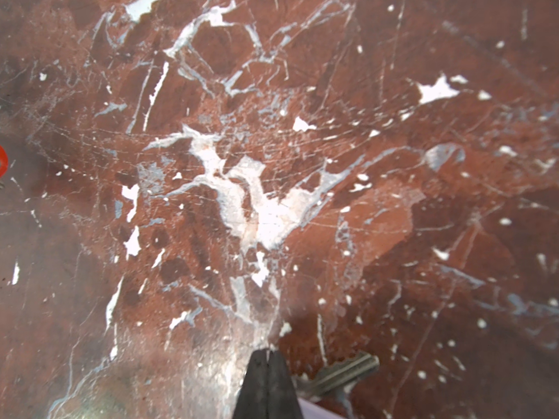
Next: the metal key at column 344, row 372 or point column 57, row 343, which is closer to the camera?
The metal key at column 344, row 372.

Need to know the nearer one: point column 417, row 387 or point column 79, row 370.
Point column 417, row 387.

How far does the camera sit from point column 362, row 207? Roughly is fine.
11 centimetres.

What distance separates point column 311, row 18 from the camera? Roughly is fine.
12 centimetres.

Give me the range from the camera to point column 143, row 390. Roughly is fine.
12 centimetres.

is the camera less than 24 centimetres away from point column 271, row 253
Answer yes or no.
Yes.

